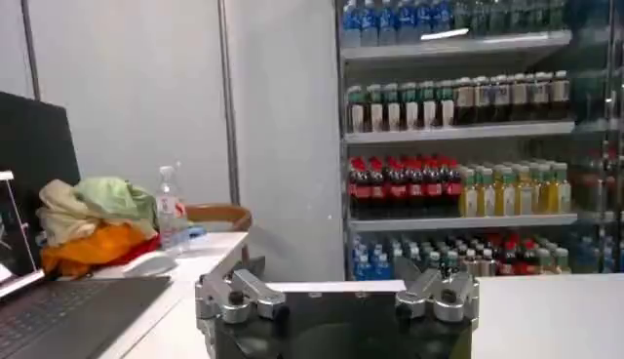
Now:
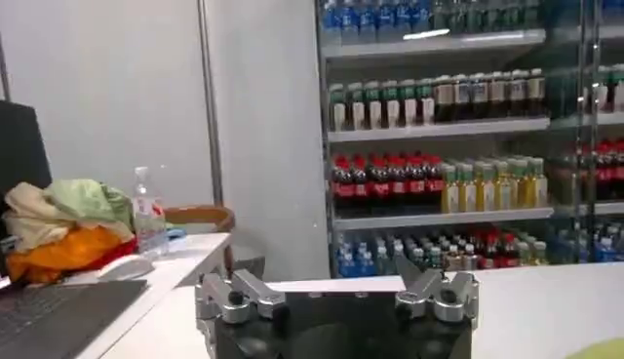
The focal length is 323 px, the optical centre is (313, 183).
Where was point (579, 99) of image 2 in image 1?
[607, 103]
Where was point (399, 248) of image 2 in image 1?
[415, 251]
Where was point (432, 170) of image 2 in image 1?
[450, 173]
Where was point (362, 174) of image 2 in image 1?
[379, 175]
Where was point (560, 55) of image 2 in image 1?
[587, 56]
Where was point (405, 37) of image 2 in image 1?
[422, 37]
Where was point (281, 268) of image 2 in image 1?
[296, 269]
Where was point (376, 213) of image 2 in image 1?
[393, 215]
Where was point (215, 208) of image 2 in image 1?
[233, 207]
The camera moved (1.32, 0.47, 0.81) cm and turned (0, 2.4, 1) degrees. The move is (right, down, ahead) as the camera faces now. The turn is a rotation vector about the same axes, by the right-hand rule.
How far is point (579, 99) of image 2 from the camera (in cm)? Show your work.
In image 1: (607, 103)
Lens distortion: small
With the camera's turn undone = (607, 103) rotated by (0, -2.4, -1) degrees = (582, 101)
Shift in x = 582 - 579 = 3 px, too small to triangulate
Depth by eye ≈ 115.4 cm
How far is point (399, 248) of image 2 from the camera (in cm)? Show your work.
In image 1: (415, 251)
Lens distortion: small
With the camera's turn undone = (415, 251) rotated by (0, -2.4, -1) degrees = (401, 249)
Shift in x = 401 - 399 = 2 px, too small to triangulate
Depth by eye ≈ 133.1 cm
